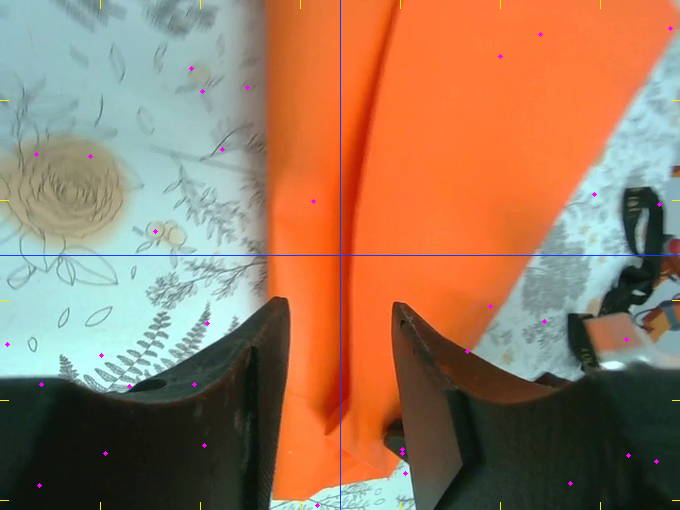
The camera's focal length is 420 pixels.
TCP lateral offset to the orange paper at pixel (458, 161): 7 cm right
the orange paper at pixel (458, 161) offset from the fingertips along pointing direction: 13 cm
